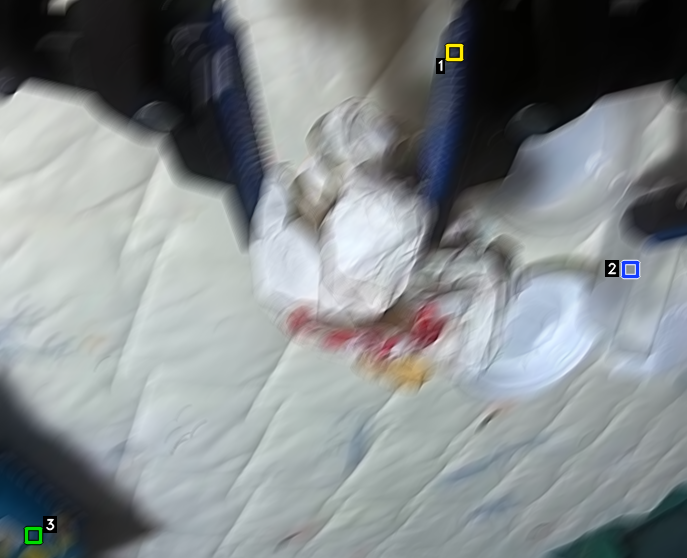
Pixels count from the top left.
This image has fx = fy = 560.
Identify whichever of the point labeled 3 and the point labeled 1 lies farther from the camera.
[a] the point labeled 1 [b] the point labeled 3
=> [b] the point labeled 3
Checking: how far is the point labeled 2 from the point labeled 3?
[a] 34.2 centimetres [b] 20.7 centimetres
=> [a] 34.2 centimetres
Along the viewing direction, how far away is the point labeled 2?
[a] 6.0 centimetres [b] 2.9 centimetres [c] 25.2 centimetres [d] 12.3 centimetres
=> [c] 25.2 centimetres
